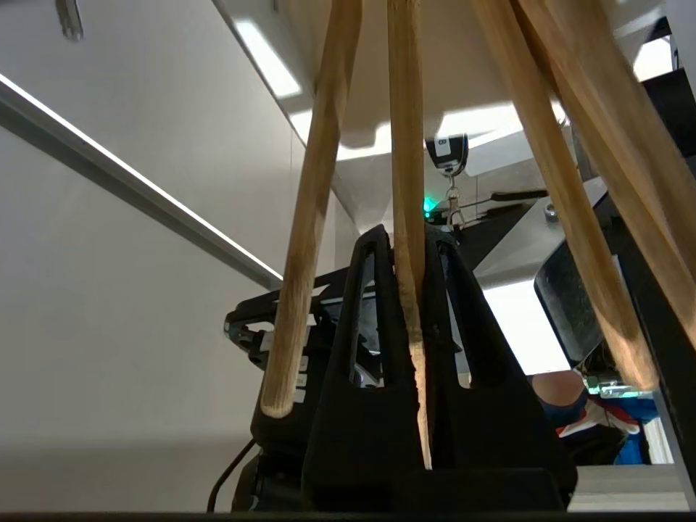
What's the z-distance of the point at column 546, row 320 from the camera? Answer in inches.
It's 12.4 inches away.
What's the range from the camera to the point at column 491, row 237? Answer in inches.
Roughly 11.8 inches.
Work out how far the point at column 568, row 312 is from the camera's viewpoint. Answer in inches.
Approximately 12.4 inches.
What's the distance from my viewpoint to the point at column 317, row 333? Answer in inches.
Looks like 14.5 inches.
